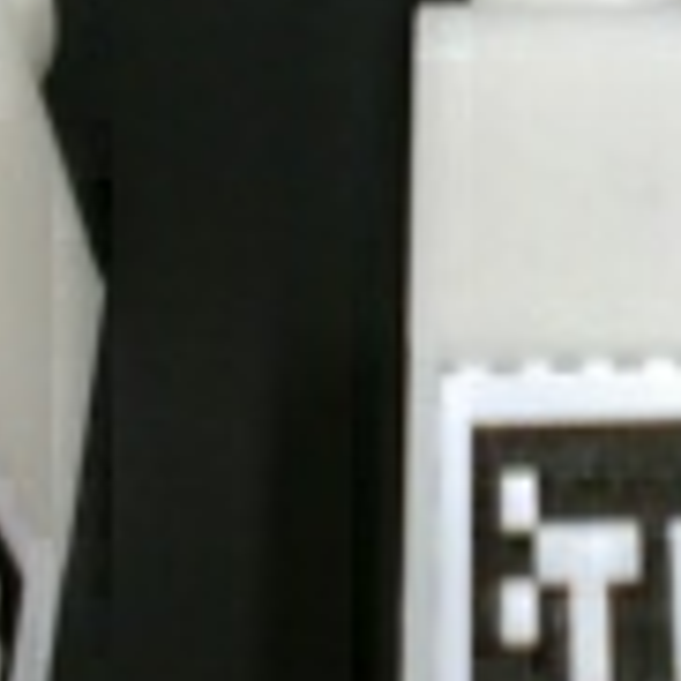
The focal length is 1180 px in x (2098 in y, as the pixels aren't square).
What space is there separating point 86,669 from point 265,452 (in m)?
0.02

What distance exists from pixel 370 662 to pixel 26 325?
35mm

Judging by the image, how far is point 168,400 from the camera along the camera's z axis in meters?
0.12

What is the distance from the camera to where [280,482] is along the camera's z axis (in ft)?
0.39

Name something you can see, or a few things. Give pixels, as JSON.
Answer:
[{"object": "leg", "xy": [617, 482]}]

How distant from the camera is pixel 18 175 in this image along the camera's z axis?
107 millimetres

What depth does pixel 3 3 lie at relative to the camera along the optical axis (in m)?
0.10

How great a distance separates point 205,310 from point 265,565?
0.02 metres

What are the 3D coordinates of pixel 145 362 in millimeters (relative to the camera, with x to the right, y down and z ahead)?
(-20, 1, 126)

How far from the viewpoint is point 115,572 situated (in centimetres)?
11.9

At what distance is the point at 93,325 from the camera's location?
4.90 inches

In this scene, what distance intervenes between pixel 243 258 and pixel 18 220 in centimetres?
2.7

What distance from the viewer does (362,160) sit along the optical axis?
13.1cm

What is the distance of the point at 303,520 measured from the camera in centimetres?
11.9

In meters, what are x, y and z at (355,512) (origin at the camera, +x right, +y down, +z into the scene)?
(0.001, 0.010, 0.118)
